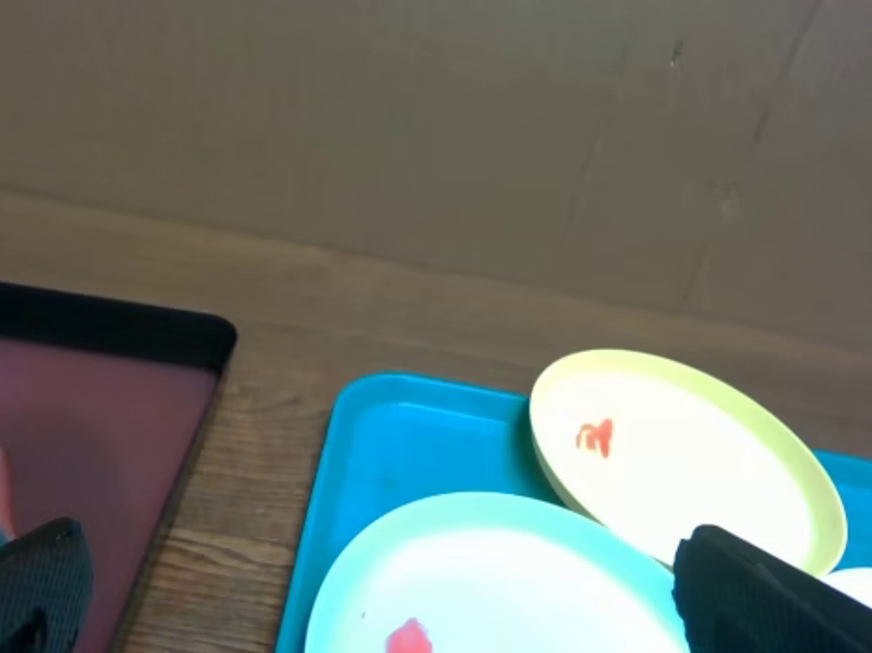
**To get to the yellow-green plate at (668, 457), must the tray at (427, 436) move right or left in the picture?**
right

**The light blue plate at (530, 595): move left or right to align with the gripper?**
left

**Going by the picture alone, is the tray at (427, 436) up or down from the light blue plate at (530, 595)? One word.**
up

